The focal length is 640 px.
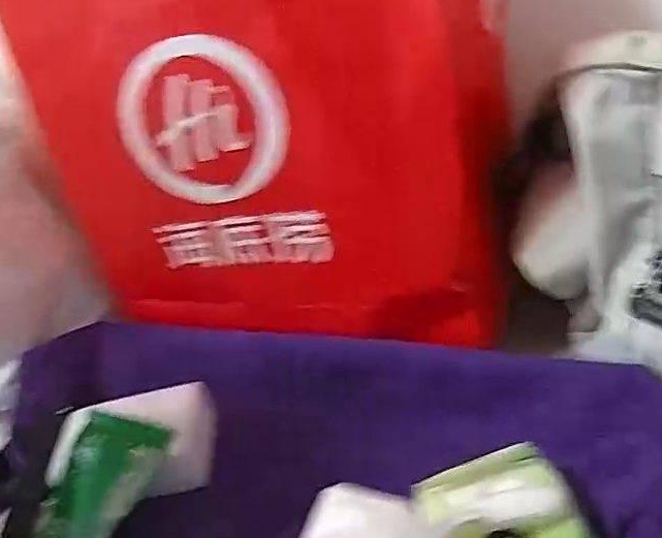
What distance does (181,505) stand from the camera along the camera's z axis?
11.33 inches

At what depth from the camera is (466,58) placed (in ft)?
0.852

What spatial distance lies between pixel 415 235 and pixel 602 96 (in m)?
0.101

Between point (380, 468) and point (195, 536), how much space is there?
92 mm

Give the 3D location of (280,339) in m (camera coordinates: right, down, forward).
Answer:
(-0.026, 0.036, 0.329)

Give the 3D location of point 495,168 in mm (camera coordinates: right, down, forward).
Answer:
(78, -52, 305)

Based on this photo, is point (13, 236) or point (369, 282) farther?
point (13, 236)

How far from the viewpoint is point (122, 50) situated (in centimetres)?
27.8

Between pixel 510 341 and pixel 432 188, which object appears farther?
pixel 510 341

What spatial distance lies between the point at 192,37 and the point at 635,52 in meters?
0.179

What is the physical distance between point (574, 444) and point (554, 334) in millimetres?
103

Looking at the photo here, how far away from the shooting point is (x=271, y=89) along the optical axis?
0.870 ft

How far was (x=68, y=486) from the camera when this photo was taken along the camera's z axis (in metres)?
0.277

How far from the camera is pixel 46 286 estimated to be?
0.382 metres

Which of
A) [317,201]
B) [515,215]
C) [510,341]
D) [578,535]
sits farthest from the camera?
[510,341]

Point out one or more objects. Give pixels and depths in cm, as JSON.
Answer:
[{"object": "purple towel", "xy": [327, 416], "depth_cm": 31.0}, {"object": "red paper bag", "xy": [263, 97], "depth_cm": 26.8}, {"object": "pale green tissue pack", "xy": [512, 519], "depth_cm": 21.4}]

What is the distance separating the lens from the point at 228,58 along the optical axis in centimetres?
26.3

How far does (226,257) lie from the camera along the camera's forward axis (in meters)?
0.326
